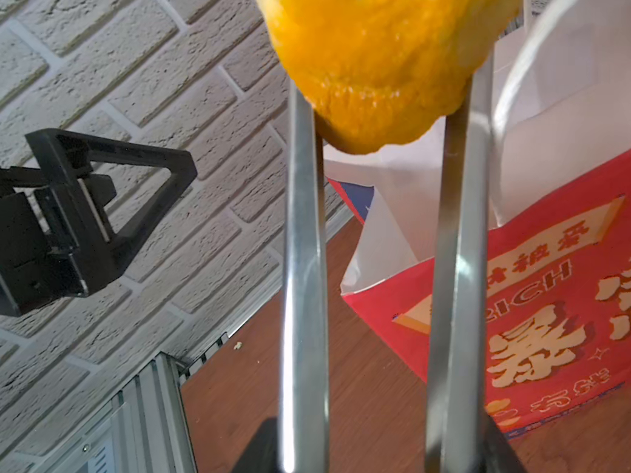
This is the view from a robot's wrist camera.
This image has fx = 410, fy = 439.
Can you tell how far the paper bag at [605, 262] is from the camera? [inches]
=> Around 7.0 in.
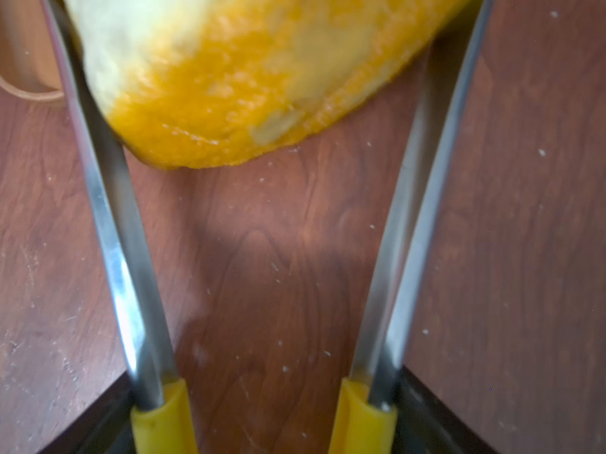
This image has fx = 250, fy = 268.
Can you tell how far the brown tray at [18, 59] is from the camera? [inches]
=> Around 4.1 in.
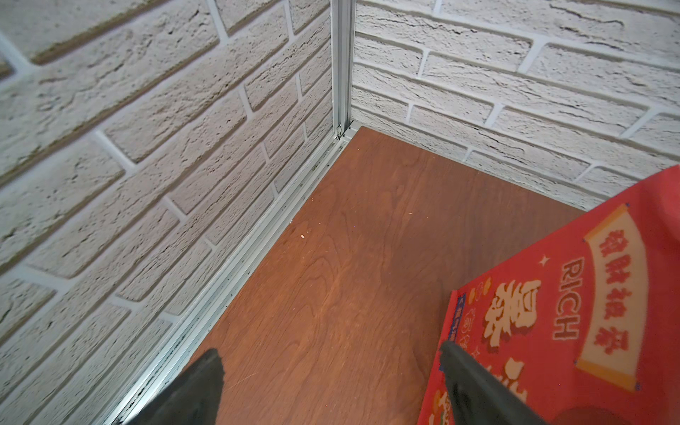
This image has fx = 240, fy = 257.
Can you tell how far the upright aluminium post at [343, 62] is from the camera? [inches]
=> Around 18.6 in.
